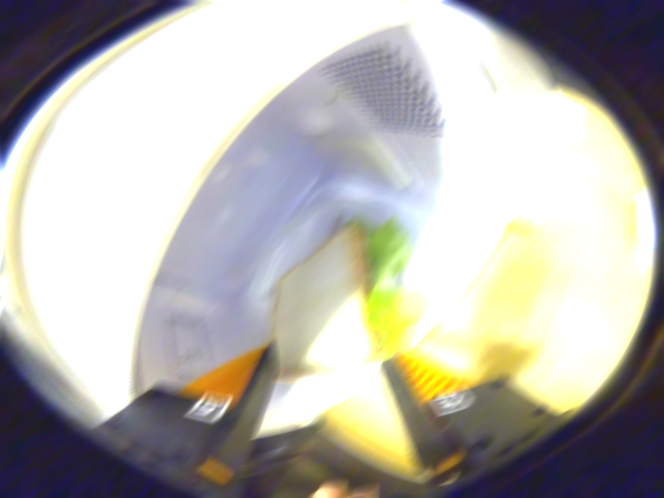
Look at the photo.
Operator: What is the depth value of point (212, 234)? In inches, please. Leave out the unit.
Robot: 9.6
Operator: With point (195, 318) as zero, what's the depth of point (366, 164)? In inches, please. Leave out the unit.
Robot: -2.1
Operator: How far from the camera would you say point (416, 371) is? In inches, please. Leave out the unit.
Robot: 3.7
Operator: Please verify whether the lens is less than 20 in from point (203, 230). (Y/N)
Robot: Y
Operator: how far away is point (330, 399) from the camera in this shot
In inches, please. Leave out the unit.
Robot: 6.5
